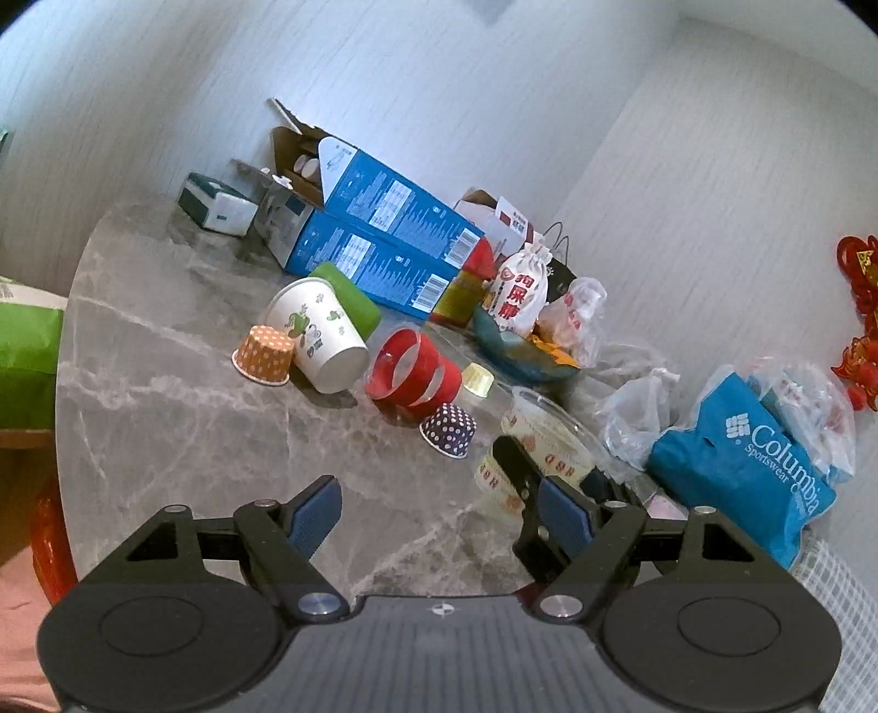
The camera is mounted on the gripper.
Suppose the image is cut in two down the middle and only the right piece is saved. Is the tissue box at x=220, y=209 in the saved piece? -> No.
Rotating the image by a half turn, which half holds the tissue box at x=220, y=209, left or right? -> Right.
